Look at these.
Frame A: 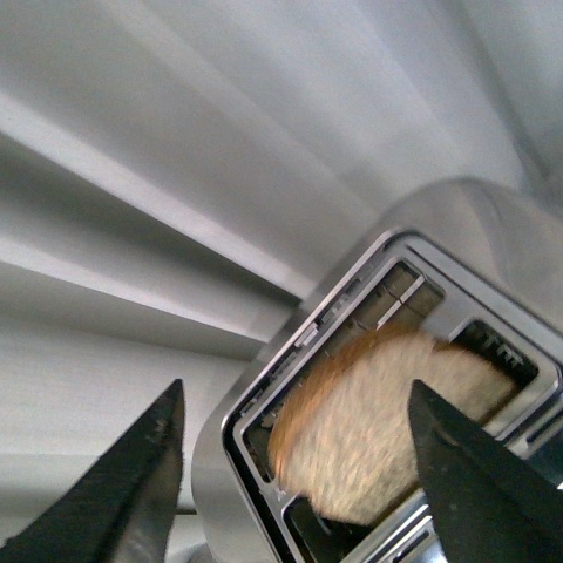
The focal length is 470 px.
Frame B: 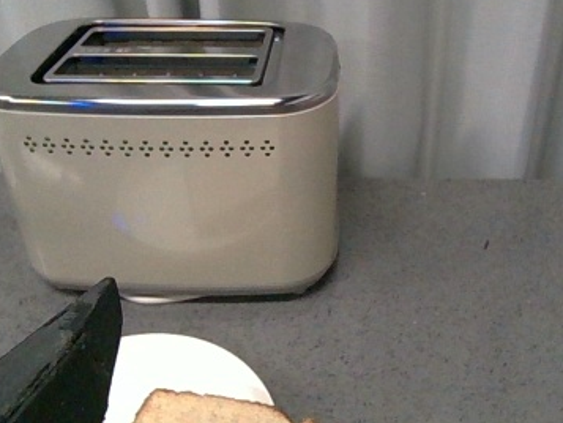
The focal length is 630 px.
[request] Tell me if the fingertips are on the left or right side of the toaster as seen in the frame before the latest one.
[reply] Left.
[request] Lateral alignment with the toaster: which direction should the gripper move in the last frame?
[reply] Left.
